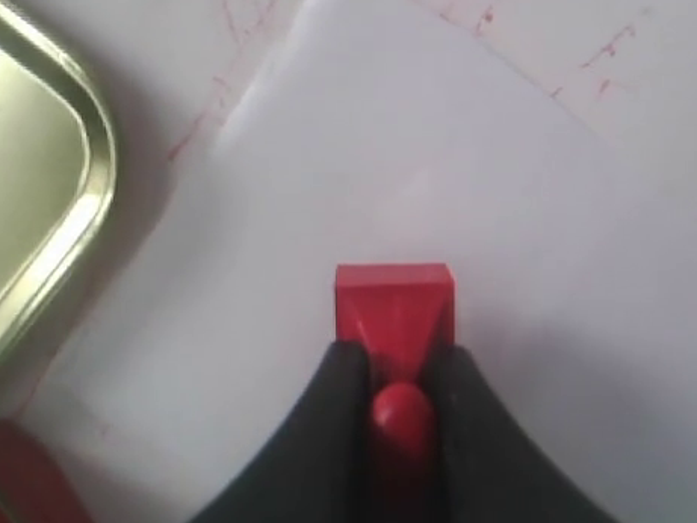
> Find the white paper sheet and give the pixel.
[534, 241]
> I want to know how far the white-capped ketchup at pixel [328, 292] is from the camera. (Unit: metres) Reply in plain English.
I can't spot any white-capped ketchup.
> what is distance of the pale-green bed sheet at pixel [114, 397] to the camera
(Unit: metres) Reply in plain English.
I can't spot any pale-green bed sheet.
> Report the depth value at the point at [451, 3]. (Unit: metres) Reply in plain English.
0.151 m.
